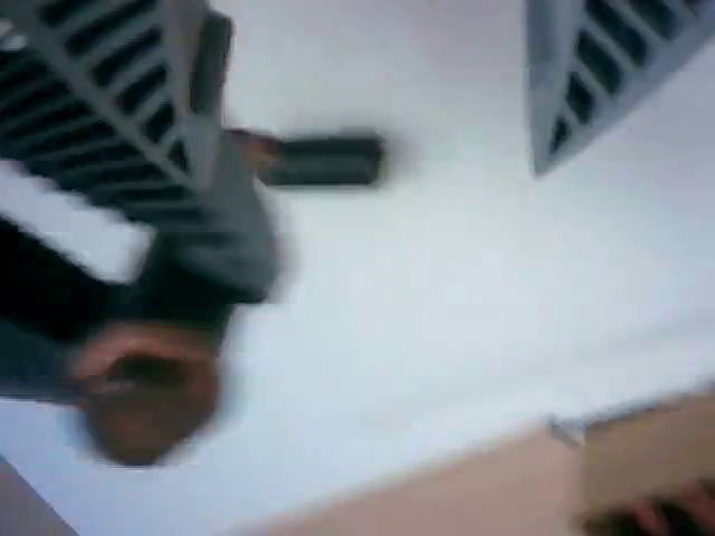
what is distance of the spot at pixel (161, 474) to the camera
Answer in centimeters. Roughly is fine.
27
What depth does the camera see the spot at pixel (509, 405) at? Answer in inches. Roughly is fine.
12
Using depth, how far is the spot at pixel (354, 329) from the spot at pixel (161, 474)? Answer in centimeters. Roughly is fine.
13
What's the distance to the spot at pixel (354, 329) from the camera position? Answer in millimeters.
320
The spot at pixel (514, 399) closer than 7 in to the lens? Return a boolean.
False
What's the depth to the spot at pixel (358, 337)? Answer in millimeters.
318
